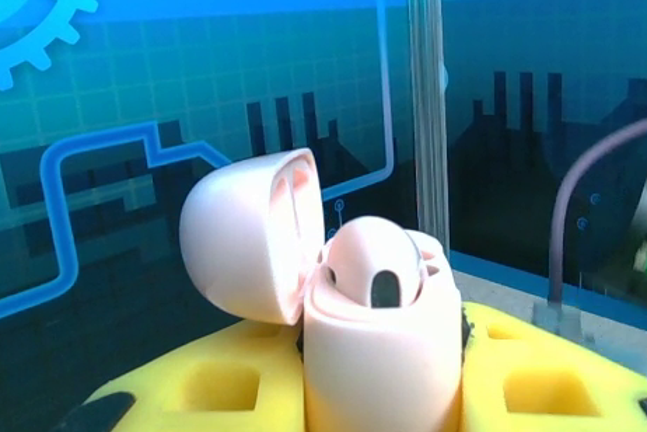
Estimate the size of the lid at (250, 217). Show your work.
Actual size ≈ 2.3 cm
Endpoints: (245, 160), (261, 321)
Size in the image = √((261 − 245)² + (321 − 160)²) = 162 px
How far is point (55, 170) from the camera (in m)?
0.523
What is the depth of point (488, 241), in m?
0.884
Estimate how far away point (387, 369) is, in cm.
6.3
